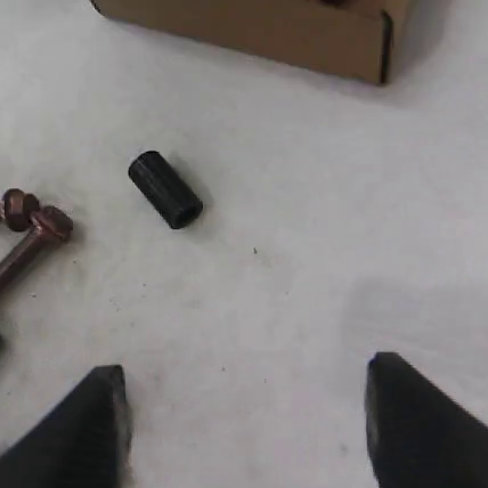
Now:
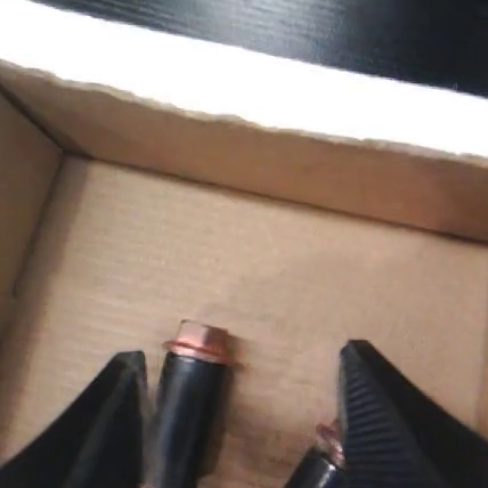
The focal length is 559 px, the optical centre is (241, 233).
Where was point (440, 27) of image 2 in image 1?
out of view
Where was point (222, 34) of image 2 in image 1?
out of view
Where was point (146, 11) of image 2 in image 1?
out of view
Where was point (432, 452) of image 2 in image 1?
on the gripper
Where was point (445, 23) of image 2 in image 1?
out of view
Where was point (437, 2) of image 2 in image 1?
out of view
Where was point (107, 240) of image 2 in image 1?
out of view
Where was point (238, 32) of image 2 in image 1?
out of view
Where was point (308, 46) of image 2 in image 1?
out of view
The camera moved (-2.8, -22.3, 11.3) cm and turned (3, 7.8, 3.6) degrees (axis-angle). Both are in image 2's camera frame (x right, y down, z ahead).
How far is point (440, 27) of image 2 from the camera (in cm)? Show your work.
Same point in image 1: out of view, so can't triangulate
Depth by eye ≈ 21.9 cm
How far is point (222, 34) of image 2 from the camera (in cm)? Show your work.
Same point in image 1: out of view, so can't triangulate
Depth by eye ≈ 22.7 cm
